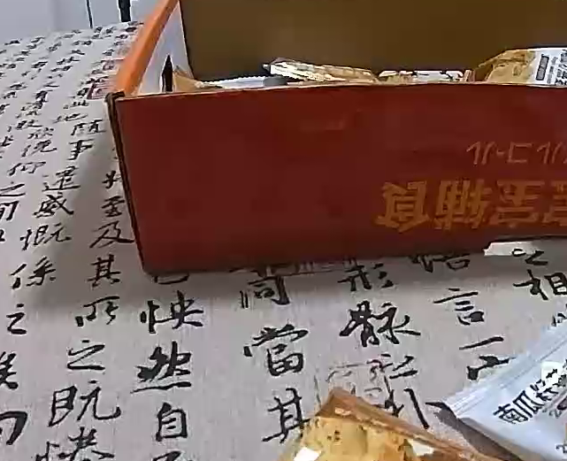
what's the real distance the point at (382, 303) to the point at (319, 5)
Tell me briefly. Around 251 millimeters.
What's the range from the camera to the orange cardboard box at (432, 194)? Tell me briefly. Somewhere near 230 millimeters.
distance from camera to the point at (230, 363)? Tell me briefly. 200 millimeters from the camera.
